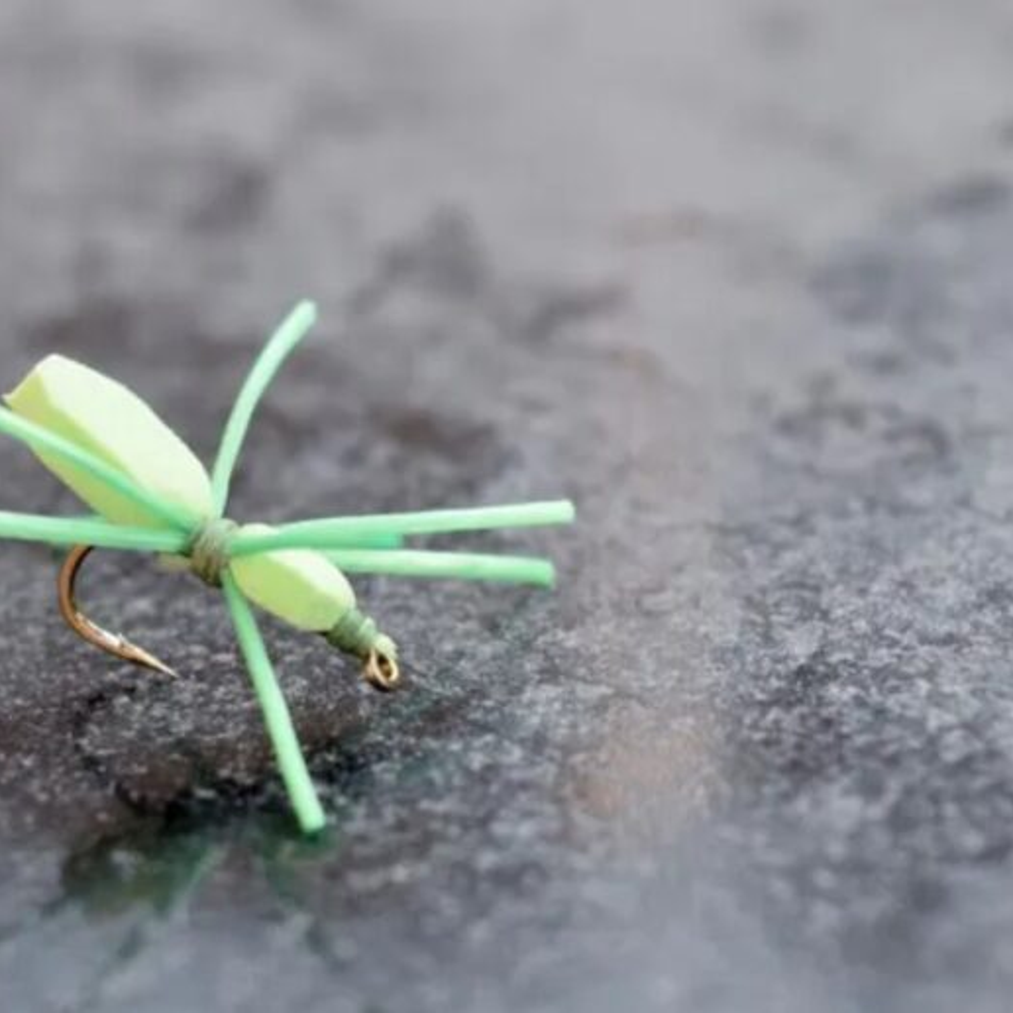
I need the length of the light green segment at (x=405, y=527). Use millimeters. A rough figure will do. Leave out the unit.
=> 12
